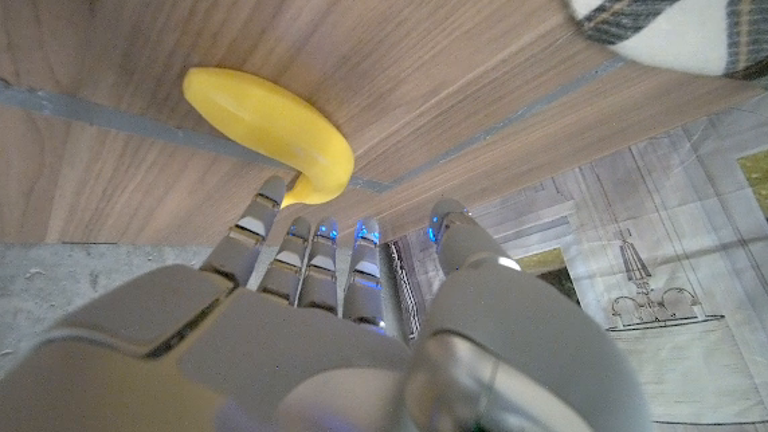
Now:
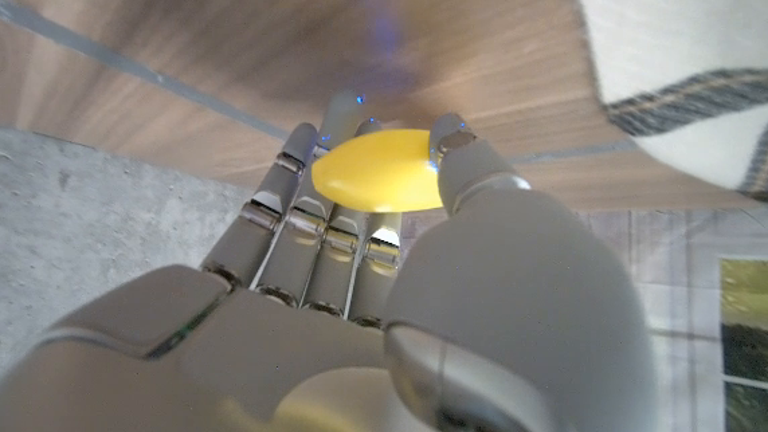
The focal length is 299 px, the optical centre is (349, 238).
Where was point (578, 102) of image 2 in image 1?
[554, 31]
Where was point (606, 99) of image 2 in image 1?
[579, 14]
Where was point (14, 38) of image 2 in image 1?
[53, 133]
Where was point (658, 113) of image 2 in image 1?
[629, 11]
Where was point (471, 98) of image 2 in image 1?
[459, 60]
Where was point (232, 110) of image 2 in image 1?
[245, 150]
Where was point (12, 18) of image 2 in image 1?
[54, 110]
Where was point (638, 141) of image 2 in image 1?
[619, 48]
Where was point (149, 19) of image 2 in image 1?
[172, 69]
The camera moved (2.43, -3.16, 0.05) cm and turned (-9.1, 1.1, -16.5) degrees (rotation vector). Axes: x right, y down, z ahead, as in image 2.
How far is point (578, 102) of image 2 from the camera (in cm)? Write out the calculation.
In image 1: (554, 31)
Lens distortion: small, but non-square pixels can throw off triangulation
Depth by eye ~ 15.5 cm
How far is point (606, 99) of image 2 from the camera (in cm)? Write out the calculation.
In image 1: (579, 14)
Lens distortion: small, but non-square pixels can throw off triangulation
Depth by eye ~ 14.1 cm
